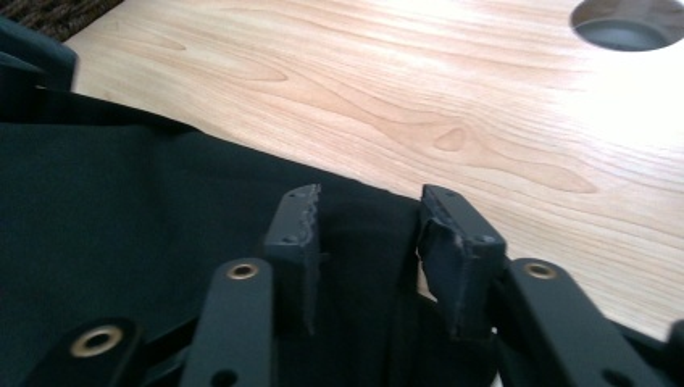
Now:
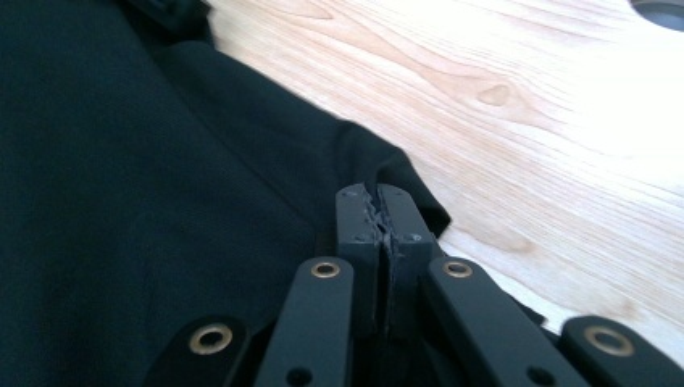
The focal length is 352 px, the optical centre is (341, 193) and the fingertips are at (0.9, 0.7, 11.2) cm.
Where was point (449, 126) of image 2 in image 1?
[408, 179]
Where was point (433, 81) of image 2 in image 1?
[389, 132]
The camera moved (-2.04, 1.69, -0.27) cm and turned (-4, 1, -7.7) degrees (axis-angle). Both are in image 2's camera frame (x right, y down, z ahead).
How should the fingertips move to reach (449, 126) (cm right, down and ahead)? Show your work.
In image 1: (408, 179)
Lens distortion: small
Corrected for the turn = (408, 179) rotated by (4, -1, 7.7) degrees = (405, 163)
Disparity in x = 405 - 449 = -44 px
Pixels from centre = 405 - 341 = 64 px
Depth = (focal length * move right - pixels from centre * move ahead) / disparity = (352 * (-2.04) - 64 * (-0.27)) / (-44) = (-718.08 - (-17.28)) / (-44) = -700.8 / (-44) = 15.9 cm
Right of the camera = (x - centre x) * depth / focal length = (449 - 341) * 15.9 / 352 = 4.9 cm
Down from the camera = (y - centre y) * depth / focal length = (126 - 193) * 15.9 / 352 = -3.0 cm
From the fingertips = (right, down, depth) - fingertips = (4.9, -3.0, 15.9) - (0.9, 0.7, 11.2) = (4.0, -3.7, 4.7) cm
Between the fingers? no
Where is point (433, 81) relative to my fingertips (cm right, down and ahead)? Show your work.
In image 1: (389, 132)
Lens distortion: small
Corrected for the turn = (389, 132) rotated by (4, -1, 7.7) degrees = (393, 113)
Disparity in x = 393 - 433 = -40 px
Pixels from centre = 393 - 341 = 52 px
Depth = (focal length * move right - pixels from centre * move ahead) / disparity = (352 * (-2.04) - 52 * (-0.27)) / (-40) = (-718.08 - (-14.04)) / (-40) = -704.04 / (-40) = 17.6 cm
Right of the camera = (x - centre x) * depth / focal length = (433 - 341) * 17.6 / 352 = 4.6 cm
Down from the camera = (y - centre y) * depth / focal length = (81 - 193) * 17.6 / 352 = -5.6 cm
From the fingertips = (right, down, depth) - fingertips = (4.6, -5.6, 17.6) - (0.9, 0.7, 11.2) = (3.7, -6.3, 6.4) cm
Between the fingers? no
